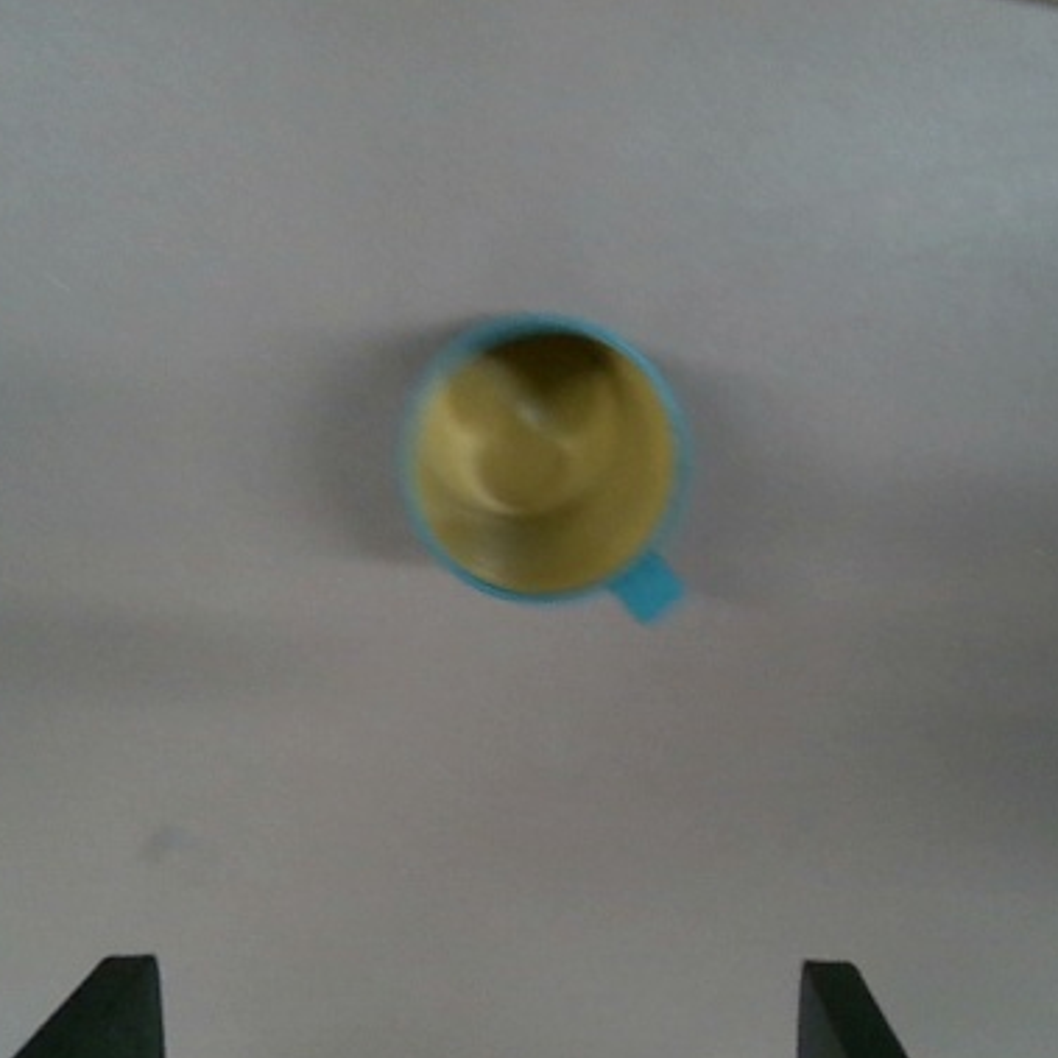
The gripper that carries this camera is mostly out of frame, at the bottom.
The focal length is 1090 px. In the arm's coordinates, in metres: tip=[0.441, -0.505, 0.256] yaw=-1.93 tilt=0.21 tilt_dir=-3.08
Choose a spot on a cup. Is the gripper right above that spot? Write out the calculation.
Cup: pixel (542, 434)
Going straight down, the gripper lands at: (460, 590)
Error right in the image ≈ 0.032 m
Error up in the image ≈ 0.060 m
Image right, in the arm's axes = (cos(yaw), sin(yaw)) = (cos(-1.93), sin(-1.93)) = (-0.352, -0.936)
Image up, in the arm's axes = (-sin(yaw), cos(yaw)) = (0.936, -0.352)
Move = error right · image right + error up · image up = 0.032 · (-0.352, -0.936) + 0.060 · (0.936, -0.352) = (0.045, -0.051) m
Target = tip + move = (0.441, -0.505) + (0.045, -0.051) = (0.486, -0.556) m
Distance to move = √(0.045² + (-0.051)²) = 0.068 m
Lined up (within 0.02 m)? 0.068 ≥ 0.02, so no
